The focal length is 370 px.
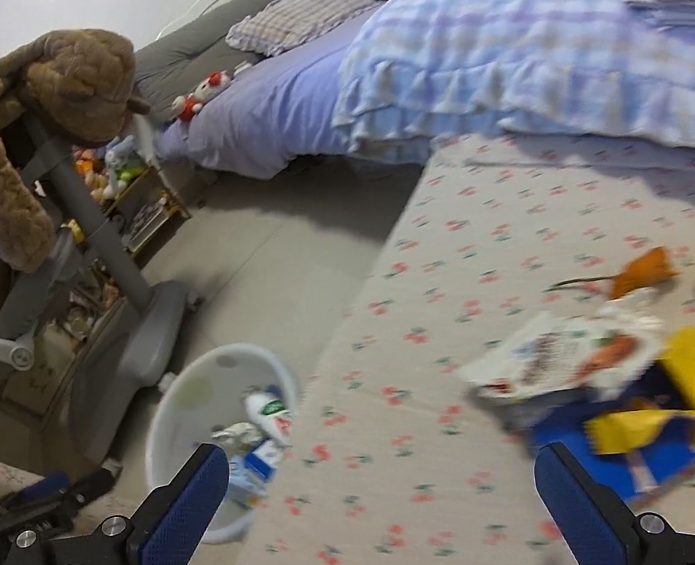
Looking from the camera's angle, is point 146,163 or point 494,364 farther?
point 146,163

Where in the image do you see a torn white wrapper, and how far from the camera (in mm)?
[560,358], 166 mm

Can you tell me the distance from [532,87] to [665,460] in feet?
1.031

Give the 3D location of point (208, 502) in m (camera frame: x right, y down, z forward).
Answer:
(-0.041, 0.059, 0.085)

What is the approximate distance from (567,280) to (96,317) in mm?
1748

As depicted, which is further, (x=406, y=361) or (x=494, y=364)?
(x=406, y=361)

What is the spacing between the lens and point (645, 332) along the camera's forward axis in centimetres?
15.5

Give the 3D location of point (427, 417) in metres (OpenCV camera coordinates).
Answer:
(0.048, 0.081, 0.208)

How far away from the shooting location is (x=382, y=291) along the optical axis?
29.2cm

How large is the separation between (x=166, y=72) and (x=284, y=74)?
3.103 ft

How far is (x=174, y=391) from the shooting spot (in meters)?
0.343

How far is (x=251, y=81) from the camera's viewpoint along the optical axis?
0.957 meters

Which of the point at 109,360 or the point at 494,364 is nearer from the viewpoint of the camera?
the point at 494,364

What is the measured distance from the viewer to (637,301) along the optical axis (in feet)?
0.538

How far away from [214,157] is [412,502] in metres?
1.267

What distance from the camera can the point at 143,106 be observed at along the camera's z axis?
0.698 m

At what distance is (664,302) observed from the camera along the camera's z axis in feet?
0.579

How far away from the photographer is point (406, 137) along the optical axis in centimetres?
45.5
